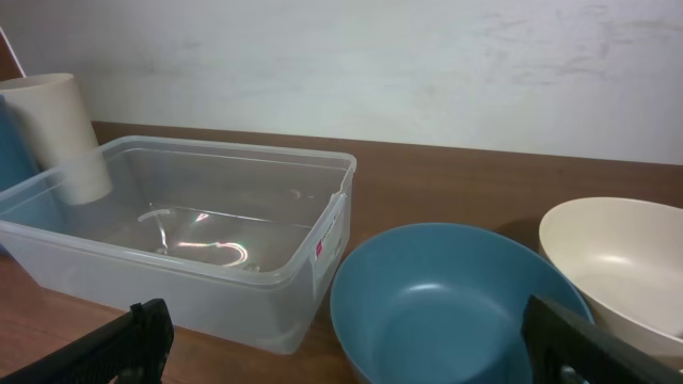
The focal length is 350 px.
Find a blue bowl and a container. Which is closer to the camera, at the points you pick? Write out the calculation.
Blue bowl: at (434, 284), depth ≈ 31.2 cm
Container: at (215, 230), depth ≈ 42.4 cm
Compare the depths: 31.2 < 42.4
Closer to the camera: blue bowl
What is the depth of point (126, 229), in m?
0.436
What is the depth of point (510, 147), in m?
0.575
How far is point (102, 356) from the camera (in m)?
0.069
